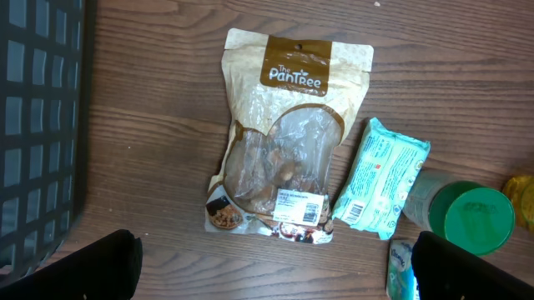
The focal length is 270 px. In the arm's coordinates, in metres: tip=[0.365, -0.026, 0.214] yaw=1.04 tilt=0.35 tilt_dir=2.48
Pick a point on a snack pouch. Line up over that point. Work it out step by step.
Snack pouch: at (289, 142)
Where the gripper would land: (258, 164)
Offset right in the picture ≈ 0.032 m
Offset up in the picture ≈ 0.023 m
Picture right, in the arm's axes = (cos(yaw), sin(yaw)) = (cos(1.04), sin(1.04)) = (0.506, 0.862)
Picture up, in the arm's axes = (-sin(yaw), cos(yaw)) = (-0.862, 0.506)
Move = offset right × picture right + offset up × picture up = 0.032 × (0.506, 0.862) + 0.023 × (-0.862, 0.506) = (-0.004, 0.039) m
New position = tip + move = (0.365, -0.026) + (-0.004, 0.039) = (0.361, 0.013) m
Distance to move = √((-0.004)² + 0.039²) = 0.039 m
Lined up already (within 0.02 m)? 0.039 ≥ 0.02, so no
